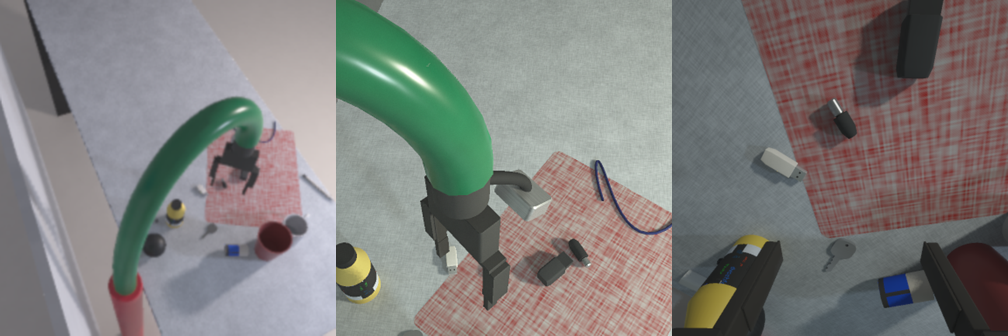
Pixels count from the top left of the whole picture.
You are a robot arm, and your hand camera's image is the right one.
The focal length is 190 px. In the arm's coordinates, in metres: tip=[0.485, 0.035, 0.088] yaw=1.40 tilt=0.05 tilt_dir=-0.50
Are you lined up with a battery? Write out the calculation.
Battery: pixel (905, 290)
Spot straight below the gripper: (853, 183)
Error right in the picture ≈ 0.064 m
Error up in the picture ≈ -0.127 m
Picture right, in the arm's axes = (cos(yaw), sin(yaw)) = (cos(1.40), sin(1.40)) = (0.170, 0.985)
Picture up, in the arm's axes = (-sin(yaw), cos(yaw)) = (-0.985, 0.170)
Move = error right · picture right + error up · picture up = 0.064 · (0.170, 0.985) + (-0.127) · (-0.985, 0.170) = (0.136, 0.041) m
Goal = tip + move = (0.485, 0.035) + (0.136, 0.041) = (0.621, 0.076) m
Length of the move = √(0.136² + 0.041²) = 0.142 m
Lined up (within 0.02 m)? 0.142 ≥ 0.02, so no
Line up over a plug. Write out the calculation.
Plug: pixel (842, 118)
Spot straight below the gripper: (853, 183)
Error right in the picture ≈ -0.009 m
Error up in the picture ≈ 0.064 m
Picture right, in the arm's axes = (cos(yaw), sin(yaw)) = (cos(1.40), sin(1.40)) = (0.170, 0.985)
Picture up, in the arm's axes = (-sin(yaw), cos(yaw)) = (-0.985, 0.170)
Move = error right · picture right + error up · picture up = -0.009 · (0.170, 0.985) + 0.064 · (-0.985, 0.170) = (-0.065, 0.002) m
Goal = tip + move = (0.485, 0.035) + (-0.065, 0.002) = (0.420, 0.037) m
Length of the move = √((-0.065)² + 0.002²) = 0.065 m
Lined up to begin with (within 0.02 m)? 0.065 ≥ 0.02, so no
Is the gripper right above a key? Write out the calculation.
Key: pixel (840, 251)
Spot straight below the gripper: (853, 183)
Error right in the picture ≈ -0.015 m
Error up in the picture ≈ -0.092 m
Picture right, in the arm's axes = (cos(yaw), sin(yaw)) = (cos(1.40), sin(1.40)) = (0.170, 0.985)
Picture up, in the arm's axes = (-sin(yaw), cos(yaw)) = (-0.985, 0.170)
Move = error right · picture right + error up · picture up = -0.015 · (0.170, 0.985) + (-0.092) · (-0.985, 0.170) = (0.088, -0.030) m
Goal = tip + move = (0.485, 0.035) + (0.088, -0.030) = (0.573, 0.005) m
Length of the move = √(0.088² + (-0.030)²) = 0.093 m
Lined up (within 0.02 m)? 0.093 ≥ 0.02, so no
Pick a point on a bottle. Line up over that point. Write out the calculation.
Bottle: pixel (723, 283)
Spot straight below the gripper: (853, 183)
Error right in the picture ≈ -0.116 m
Error up in the picture ≈ -0.072 m
Picture right, in the arm's axes = (cos(yaw), sin(yaw)) = (cos(1.40), sin(1.40)) = (0.170, 0.985)
Picture up, in the arm's axes = (-sin(yaw), cos(yaw)) = (-0.985, 0.170)
Move = error right · picture right + error up · picture up = -0.116 · (0.170, 0.985) + (-0.072) · (-0.985, 0.170) = (0.051, -0.127) m
Goal = tip + move = (0.485, 0.035) + (0.051, -0.127) = (0.536, -0.092) m
Length of the move = √(0.051² + (-0.127)²) = 0.137 m
Lined up to begin with (within 0.02 m)? 0.137 ≥ 0.02, so no
